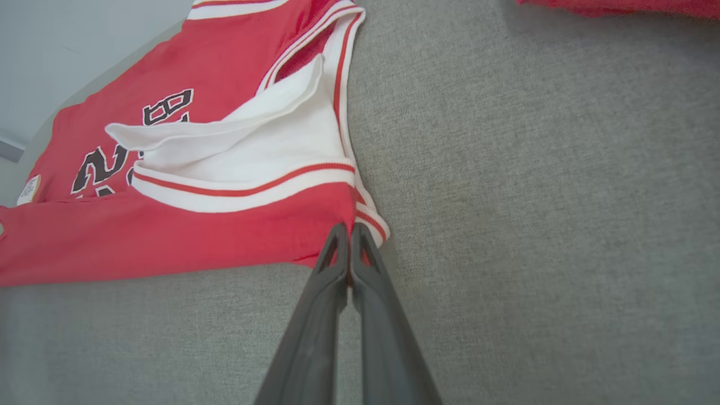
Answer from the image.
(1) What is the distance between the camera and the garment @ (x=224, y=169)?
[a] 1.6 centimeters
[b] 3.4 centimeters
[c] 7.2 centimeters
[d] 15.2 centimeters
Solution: [d]
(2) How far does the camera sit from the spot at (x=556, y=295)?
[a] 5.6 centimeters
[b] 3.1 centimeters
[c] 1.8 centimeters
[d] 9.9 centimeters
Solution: [d]
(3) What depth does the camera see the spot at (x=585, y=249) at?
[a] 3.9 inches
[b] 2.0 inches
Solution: [a]
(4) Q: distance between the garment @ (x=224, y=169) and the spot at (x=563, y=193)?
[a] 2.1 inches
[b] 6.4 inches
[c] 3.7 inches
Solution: [b]
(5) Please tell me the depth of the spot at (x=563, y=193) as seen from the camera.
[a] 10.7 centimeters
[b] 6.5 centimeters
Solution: [a]
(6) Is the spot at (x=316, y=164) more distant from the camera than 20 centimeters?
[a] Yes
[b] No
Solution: [b]
